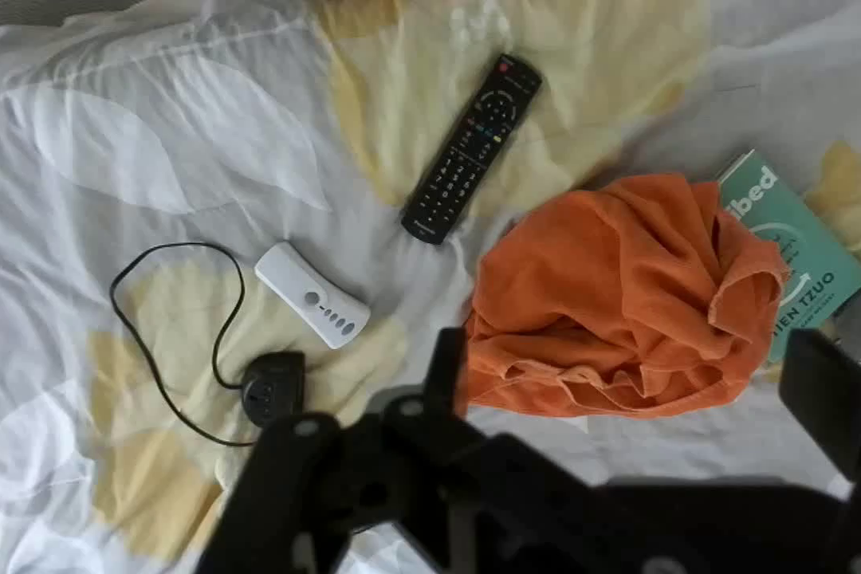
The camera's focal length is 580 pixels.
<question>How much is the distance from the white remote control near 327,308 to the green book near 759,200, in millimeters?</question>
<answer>Roughly 498 mm</answer>
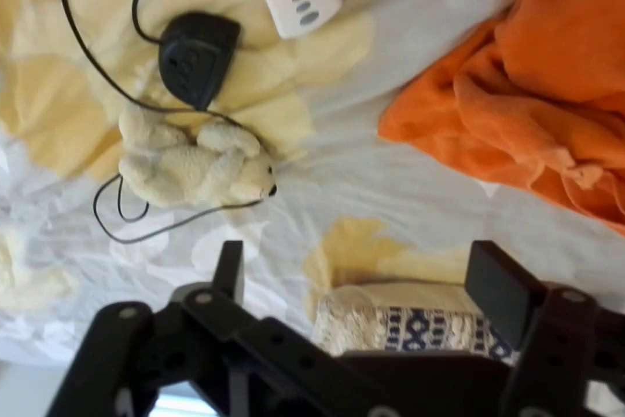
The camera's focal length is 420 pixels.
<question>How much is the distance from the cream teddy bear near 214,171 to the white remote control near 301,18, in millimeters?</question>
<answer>Roughly 194 mm</answer>
